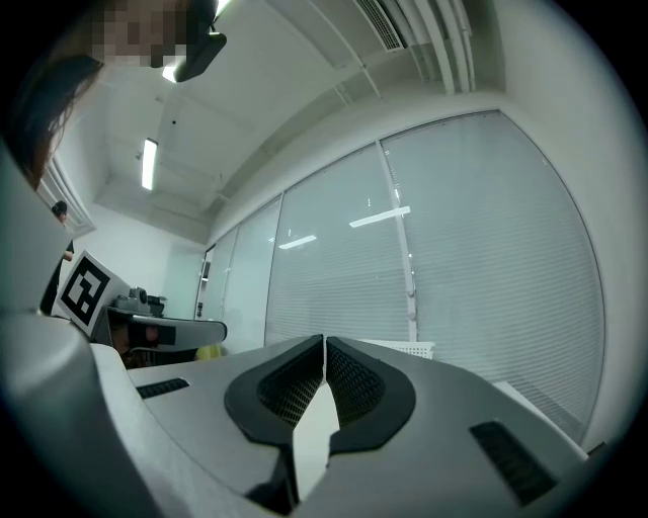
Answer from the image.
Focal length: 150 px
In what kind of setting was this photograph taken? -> A white indoor room
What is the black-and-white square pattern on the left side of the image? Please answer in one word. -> Marker
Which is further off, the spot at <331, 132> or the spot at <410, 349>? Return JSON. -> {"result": "spot at <331, 132>"}
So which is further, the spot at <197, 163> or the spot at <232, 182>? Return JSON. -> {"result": "spot at <232, 182>"}
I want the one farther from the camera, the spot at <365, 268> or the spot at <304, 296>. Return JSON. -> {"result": "spot at <304, 296>"}
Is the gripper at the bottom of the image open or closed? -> Closed, or nearly so
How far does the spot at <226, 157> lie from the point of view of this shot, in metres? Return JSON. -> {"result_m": 2.21}
